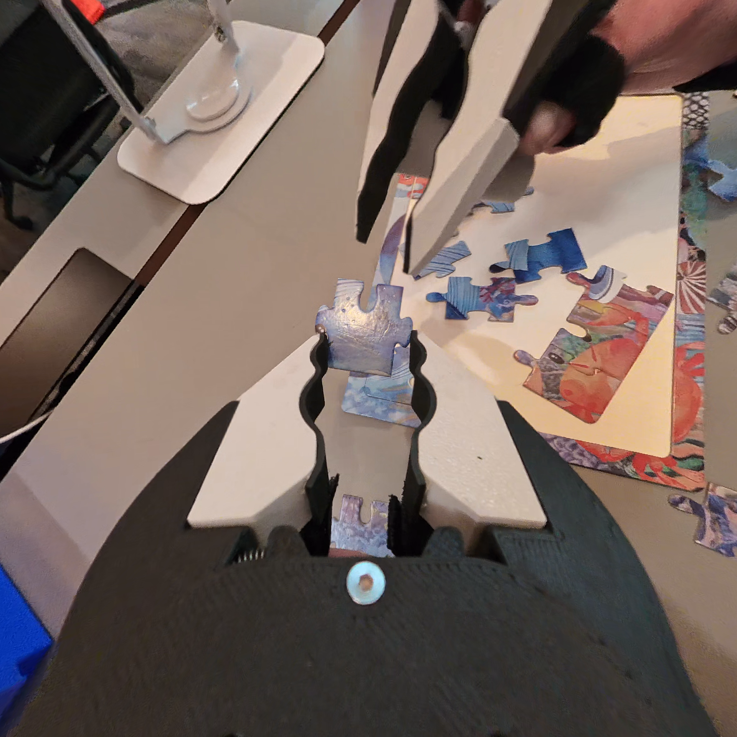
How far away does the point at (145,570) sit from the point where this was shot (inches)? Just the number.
2.1
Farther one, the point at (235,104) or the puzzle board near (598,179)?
point at (235,104)
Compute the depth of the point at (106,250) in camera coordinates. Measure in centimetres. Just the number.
32.1
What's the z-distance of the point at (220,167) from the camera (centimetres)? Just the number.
31.2
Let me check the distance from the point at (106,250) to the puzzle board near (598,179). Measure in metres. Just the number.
0.453
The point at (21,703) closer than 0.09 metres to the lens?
Nope
